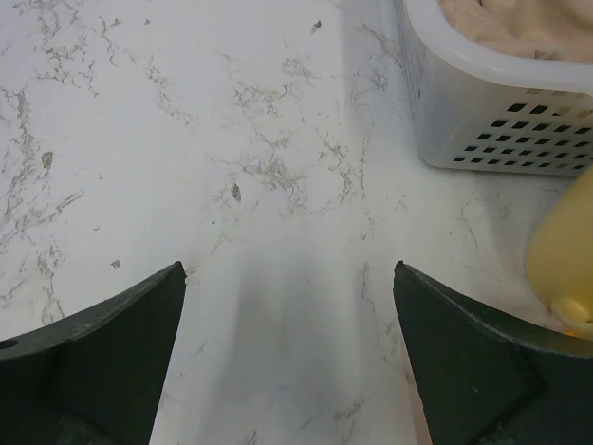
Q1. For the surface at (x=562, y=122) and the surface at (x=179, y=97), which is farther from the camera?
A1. the surface at (x=179, y=97)

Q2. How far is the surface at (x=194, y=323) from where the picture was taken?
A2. 19.3 centimetres

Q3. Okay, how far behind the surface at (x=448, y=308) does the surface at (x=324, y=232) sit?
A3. 12.1 centimetres

